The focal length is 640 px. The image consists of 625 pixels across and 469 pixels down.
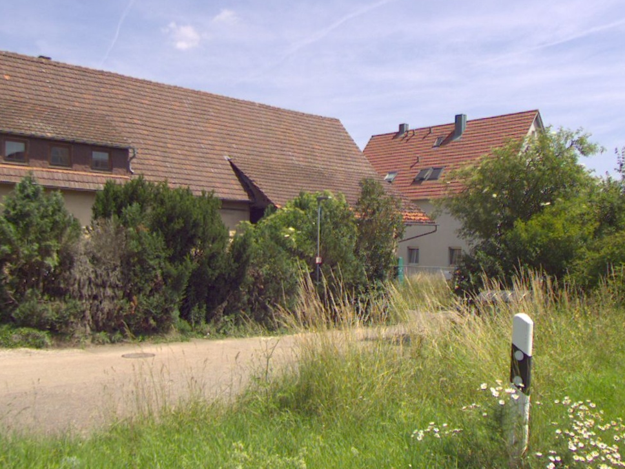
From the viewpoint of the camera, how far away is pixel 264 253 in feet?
62.7

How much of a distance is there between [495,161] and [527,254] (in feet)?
9.15

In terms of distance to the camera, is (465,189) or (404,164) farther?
(404,164)

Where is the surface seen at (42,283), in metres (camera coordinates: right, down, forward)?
(-6.96, 1.20, 16.01)

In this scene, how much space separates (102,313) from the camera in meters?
15.9

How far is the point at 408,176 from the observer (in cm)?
4862

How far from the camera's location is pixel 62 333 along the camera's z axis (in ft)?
49.6

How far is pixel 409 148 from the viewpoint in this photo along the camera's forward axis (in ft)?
168

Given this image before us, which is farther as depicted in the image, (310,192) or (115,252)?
(310,192)

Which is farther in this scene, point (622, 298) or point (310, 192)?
point (310, 192)

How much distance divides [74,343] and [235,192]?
1461cm

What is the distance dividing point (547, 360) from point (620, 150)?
27.3 ft

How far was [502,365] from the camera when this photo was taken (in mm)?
6740

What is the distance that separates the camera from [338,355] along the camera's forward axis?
20.9 feet

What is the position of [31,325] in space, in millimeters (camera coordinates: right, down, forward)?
(-6742, 2091, 14872)

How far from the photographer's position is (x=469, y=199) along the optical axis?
1822 cm

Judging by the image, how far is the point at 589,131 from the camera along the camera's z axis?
55.3 ft

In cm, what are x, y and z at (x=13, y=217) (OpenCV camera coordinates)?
(-738, -41, 1538)

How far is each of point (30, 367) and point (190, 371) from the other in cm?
326

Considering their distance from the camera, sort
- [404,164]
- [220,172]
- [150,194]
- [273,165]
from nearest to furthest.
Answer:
1. [150,194]
2. [220,172]
3. [273,165]
4. [404,164]

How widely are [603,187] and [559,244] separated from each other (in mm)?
2468

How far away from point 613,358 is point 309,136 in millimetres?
29664

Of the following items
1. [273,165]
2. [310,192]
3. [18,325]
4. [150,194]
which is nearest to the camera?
[18,325]
